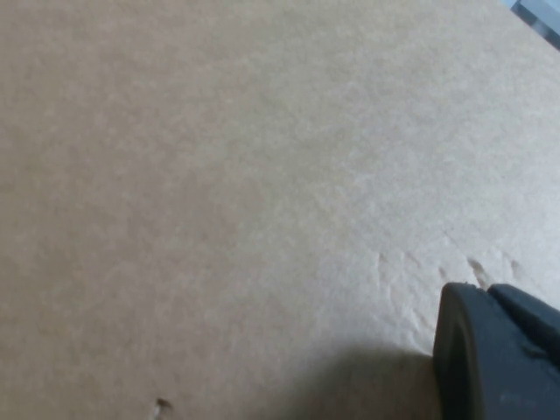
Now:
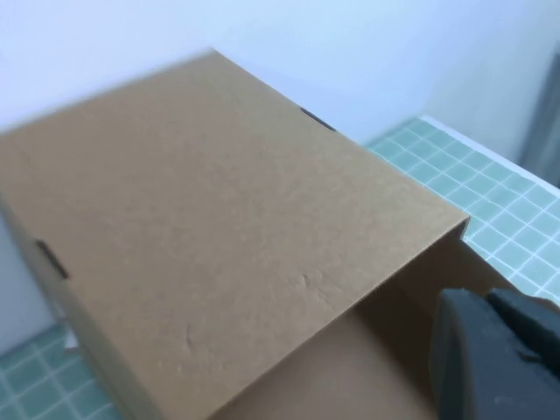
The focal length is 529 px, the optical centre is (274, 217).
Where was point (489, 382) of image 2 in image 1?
on the gripper
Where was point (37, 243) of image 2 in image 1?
out of view
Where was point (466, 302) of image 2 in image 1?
on the gripper
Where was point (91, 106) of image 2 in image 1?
out of view
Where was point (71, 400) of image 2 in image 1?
out of view
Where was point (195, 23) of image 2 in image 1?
out of view
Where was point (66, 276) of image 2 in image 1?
out of view
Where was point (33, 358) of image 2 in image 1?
out of view
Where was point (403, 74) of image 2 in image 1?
out of view
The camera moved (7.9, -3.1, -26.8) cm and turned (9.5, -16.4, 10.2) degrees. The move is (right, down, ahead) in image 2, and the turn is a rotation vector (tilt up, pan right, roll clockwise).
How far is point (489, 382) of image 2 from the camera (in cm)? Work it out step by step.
Same point in image 1: it moves with the camera, so can't triangulate
Depth by eye ≈ 7.7 cm
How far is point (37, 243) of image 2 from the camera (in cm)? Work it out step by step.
Same point in image 1: out of view, so can't triangulate
Depth by eye ≈ 39.8 cm
